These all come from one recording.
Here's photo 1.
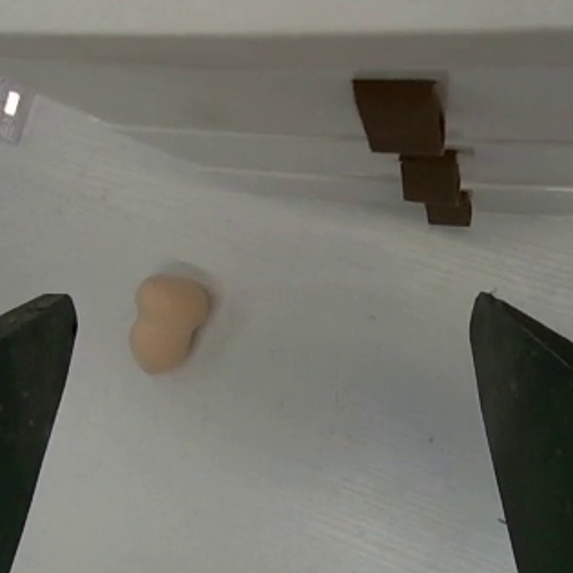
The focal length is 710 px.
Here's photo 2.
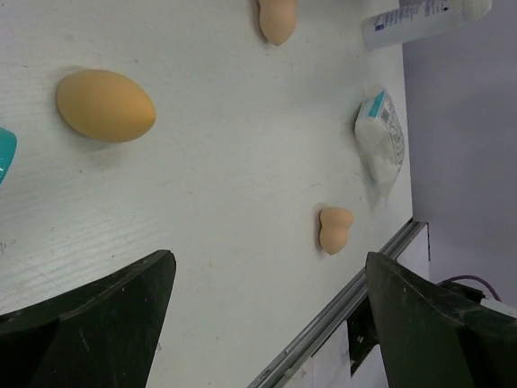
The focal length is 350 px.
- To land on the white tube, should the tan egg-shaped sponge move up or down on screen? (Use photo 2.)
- Up
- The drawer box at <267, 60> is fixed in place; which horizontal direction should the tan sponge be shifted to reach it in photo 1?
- Right
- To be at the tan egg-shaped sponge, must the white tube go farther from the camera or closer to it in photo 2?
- Closer
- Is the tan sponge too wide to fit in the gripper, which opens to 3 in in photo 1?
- No
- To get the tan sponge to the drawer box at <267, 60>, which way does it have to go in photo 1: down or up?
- Up
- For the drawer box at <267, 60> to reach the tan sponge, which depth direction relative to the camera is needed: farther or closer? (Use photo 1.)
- Farther
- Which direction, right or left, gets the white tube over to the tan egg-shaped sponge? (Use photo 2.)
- Left
